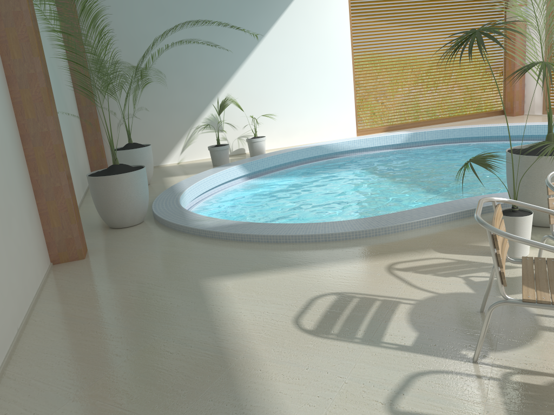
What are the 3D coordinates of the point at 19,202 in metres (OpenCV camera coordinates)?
(-2.05, -0.04, 3.82)

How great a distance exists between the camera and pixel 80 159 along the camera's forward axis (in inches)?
316

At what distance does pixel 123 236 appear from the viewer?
17.0ft

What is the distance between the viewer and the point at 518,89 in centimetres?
1145

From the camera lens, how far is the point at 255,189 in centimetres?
794

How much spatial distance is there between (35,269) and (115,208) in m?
1.50

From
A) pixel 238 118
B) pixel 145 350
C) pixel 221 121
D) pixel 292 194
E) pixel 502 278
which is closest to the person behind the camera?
pixel 502 278

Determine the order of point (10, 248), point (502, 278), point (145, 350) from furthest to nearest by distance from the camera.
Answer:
point (10, 248) → point (145, 350) → point (502, 278)

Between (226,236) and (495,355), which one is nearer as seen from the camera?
(495,355)

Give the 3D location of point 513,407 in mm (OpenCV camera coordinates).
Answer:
(1021, 862, 2069)

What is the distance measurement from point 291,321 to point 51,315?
1.77 meters

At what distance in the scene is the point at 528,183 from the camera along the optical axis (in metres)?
4.00

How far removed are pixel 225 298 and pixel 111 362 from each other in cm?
92

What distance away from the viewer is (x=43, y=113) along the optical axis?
13.9 ft

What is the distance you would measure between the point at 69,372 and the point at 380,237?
2730 mm

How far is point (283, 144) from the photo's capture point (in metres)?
10.4

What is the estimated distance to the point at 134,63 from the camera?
9.24 meters

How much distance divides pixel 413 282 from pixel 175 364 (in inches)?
66.9

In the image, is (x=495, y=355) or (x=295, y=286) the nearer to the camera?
(x=495, y=355)

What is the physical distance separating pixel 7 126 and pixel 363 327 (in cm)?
318

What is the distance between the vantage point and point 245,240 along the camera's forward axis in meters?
4.60

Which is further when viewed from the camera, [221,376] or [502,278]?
[221,376]

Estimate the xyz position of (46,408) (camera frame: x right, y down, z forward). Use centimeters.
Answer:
(-115, 101, 241)
